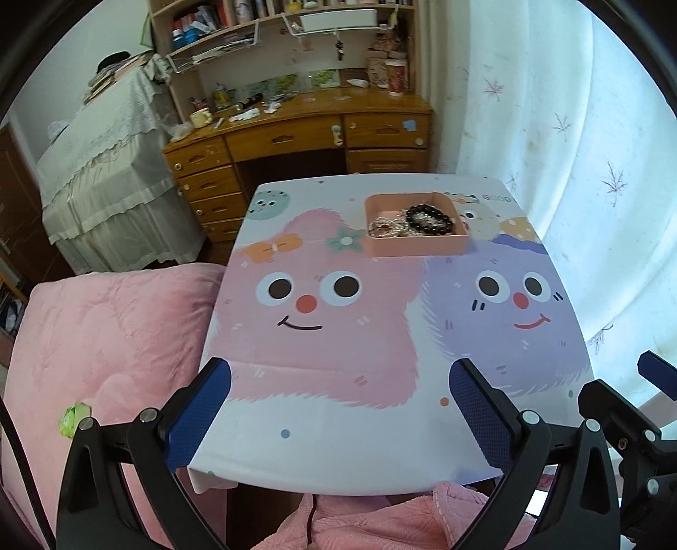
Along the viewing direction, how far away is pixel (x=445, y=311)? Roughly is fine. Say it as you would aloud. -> Thirty-seven centimetres
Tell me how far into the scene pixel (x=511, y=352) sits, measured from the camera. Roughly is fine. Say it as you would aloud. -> Thirty-two centimetres
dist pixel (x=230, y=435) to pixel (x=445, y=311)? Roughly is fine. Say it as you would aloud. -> Thirty-seven centimetres
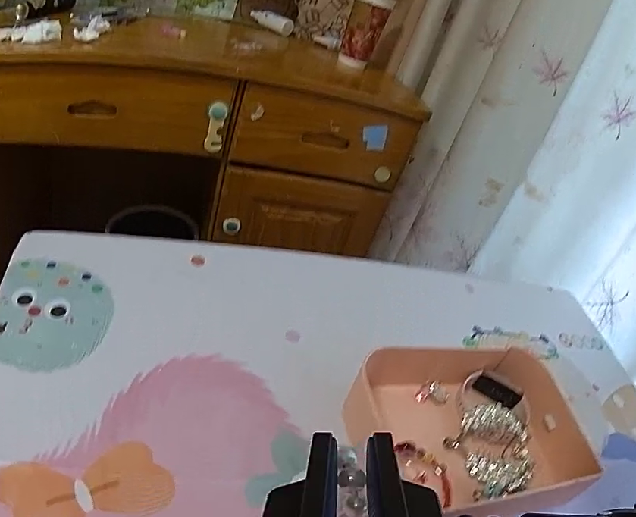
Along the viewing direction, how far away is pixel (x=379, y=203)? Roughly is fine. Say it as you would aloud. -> Ninety-three centimetres
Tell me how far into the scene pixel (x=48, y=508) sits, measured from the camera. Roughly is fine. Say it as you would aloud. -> Twenty centimetres
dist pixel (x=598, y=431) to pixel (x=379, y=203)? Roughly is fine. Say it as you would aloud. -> Sixty-four centimetres
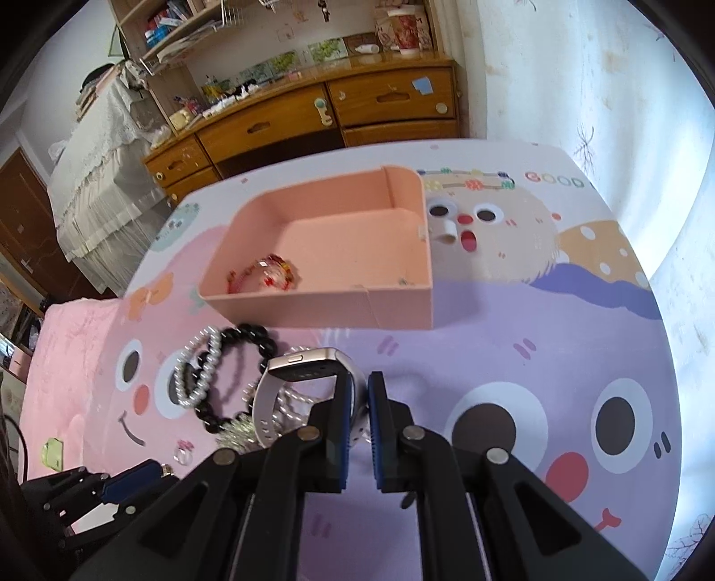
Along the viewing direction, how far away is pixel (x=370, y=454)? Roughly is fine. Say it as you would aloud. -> Fifteen centimetres
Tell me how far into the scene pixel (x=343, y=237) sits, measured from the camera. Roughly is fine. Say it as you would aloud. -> Twenty-four centimetres
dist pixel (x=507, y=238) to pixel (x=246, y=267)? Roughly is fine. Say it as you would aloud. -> Twenty-four centimetres
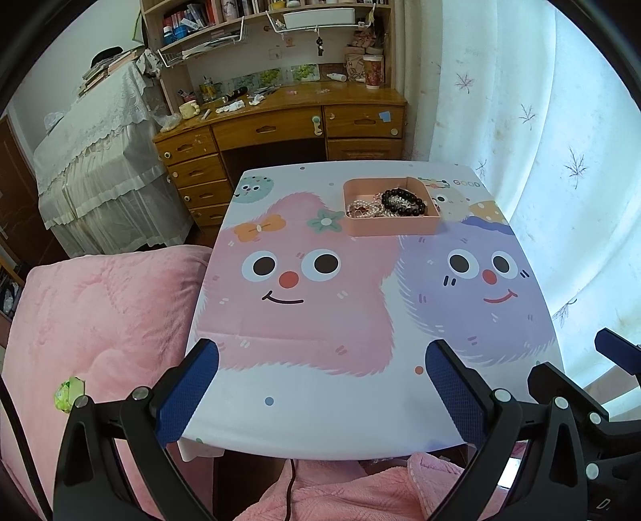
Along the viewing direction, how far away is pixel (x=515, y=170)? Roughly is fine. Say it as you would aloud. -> Thirty-eight centimetres
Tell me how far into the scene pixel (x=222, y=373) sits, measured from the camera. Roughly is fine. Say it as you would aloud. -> Thirty-three centimetres
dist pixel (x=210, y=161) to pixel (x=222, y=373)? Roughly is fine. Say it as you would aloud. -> One hundred four centimetres
